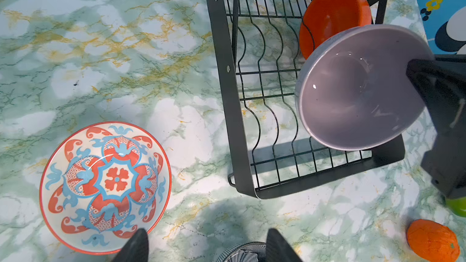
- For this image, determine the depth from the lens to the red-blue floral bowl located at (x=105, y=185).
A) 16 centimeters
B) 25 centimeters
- B) 25 centimeters
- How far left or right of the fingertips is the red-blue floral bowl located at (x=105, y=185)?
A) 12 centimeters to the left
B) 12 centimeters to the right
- A) 12 centimeters to the left
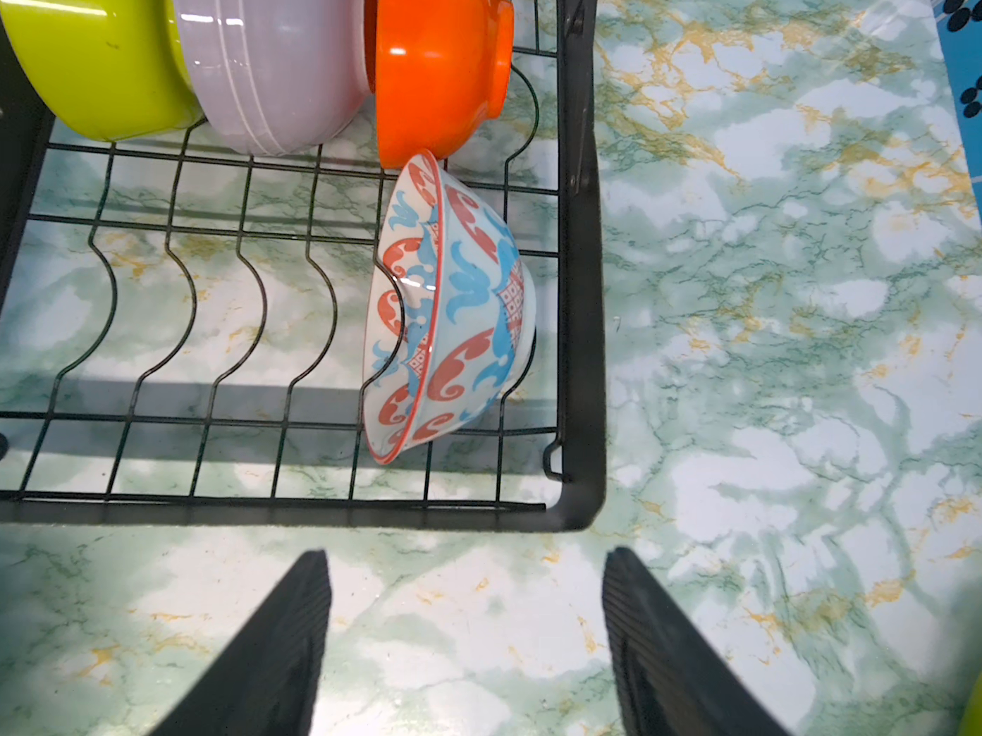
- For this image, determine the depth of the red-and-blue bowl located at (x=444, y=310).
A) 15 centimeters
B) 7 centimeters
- A) 15 centimeters
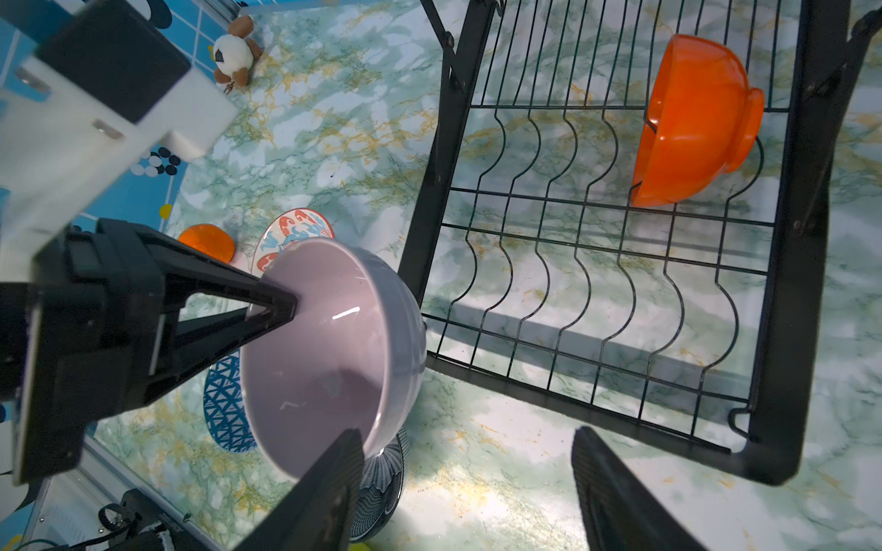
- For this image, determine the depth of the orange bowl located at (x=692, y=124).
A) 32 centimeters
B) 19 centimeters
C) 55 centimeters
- B) 19 centimeters
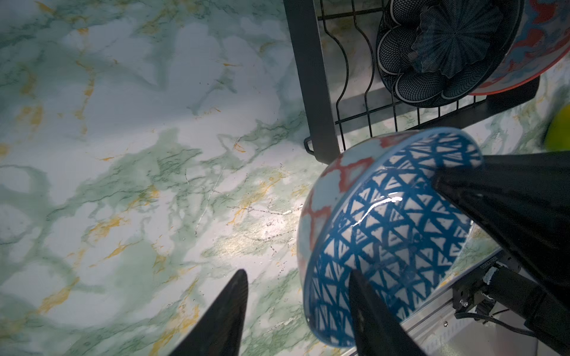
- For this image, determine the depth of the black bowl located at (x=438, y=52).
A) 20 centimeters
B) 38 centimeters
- A) 20 centimeters
